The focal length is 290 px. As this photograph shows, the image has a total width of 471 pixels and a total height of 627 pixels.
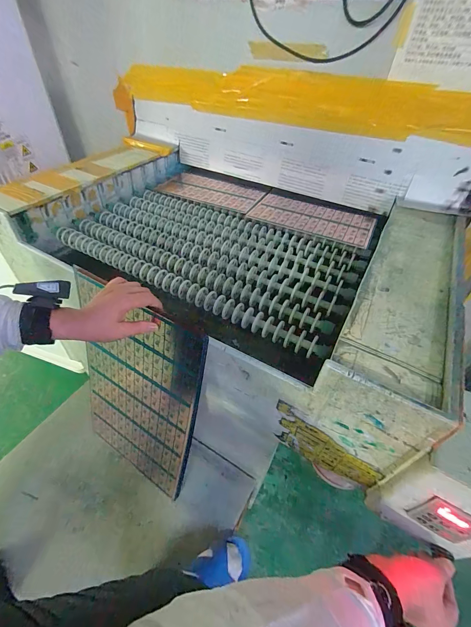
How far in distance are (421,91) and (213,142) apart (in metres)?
0.537

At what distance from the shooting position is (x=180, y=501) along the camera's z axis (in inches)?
29.32

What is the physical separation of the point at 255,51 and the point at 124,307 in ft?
2.397

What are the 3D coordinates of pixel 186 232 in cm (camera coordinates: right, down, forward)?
(-12.5, -20.4, 70.0)

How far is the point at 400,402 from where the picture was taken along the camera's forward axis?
33.1 cm

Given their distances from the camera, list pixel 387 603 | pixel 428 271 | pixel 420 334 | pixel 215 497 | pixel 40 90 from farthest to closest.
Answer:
pixel 40 90 → pixel 215 497 → pixel 428 271 → pixel 420 334 → pixel 387 603

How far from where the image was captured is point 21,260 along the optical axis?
670 mm

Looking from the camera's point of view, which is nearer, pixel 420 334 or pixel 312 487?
pixel 420 334

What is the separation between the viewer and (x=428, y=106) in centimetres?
60.9

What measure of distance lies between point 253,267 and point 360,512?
1126 millimetres

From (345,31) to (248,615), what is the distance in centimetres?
94.8

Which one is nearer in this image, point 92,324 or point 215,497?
point 92,324

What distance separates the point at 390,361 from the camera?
37.7cm

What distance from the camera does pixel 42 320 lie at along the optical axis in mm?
428

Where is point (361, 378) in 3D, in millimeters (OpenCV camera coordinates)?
(146, 74, 344)

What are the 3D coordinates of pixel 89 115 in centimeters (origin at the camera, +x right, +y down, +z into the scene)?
(-56.8, -76.9, 105.5)

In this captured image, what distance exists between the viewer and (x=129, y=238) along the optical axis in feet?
2.164

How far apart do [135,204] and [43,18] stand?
0.774 meters

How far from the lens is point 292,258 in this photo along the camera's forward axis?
2.130 ft

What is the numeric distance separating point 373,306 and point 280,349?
0.529ft

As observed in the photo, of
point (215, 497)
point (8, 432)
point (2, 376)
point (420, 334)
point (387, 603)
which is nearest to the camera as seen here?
point (387, 603)

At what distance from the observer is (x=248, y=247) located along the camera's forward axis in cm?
66.2

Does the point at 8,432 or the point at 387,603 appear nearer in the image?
the point at 387,603
